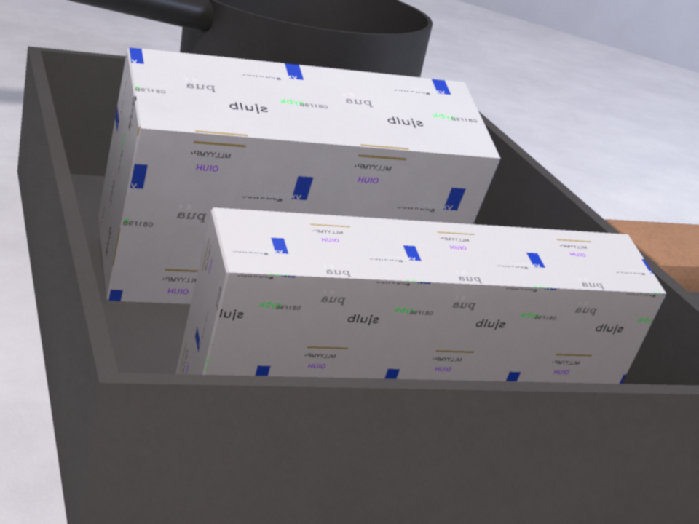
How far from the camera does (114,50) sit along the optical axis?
103.0cm

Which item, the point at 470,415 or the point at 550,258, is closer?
the point at 470,415

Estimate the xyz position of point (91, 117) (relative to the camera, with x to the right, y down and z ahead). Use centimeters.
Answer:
(-14.9, -8.3, 73.9)

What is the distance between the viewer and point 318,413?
16.39 inches

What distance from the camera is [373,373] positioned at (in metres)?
0.489

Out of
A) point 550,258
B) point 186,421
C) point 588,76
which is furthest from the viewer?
point 588,76

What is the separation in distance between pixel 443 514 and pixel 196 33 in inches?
18.78

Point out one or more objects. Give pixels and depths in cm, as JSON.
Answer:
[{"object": "box", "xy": [274, 156], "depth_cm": 56.7}]

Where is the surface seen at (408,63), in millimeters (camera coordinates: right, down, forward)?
(39, -131, 846)

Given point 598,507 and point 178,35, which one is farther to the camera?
point 178,35

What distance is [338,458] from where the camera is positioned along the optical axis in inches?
16.76

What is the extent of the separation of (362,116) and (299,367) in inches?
6.21

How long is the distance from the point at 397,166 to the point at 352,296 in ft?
0.453

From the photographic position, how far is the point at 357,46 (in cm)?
81.1

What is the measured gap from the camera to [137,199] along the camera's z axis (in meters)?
0.567

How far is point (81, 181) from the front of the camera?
0.742 meters

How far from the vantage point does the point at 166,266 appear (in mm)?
598

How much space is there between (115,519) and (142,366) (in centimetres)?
14.7
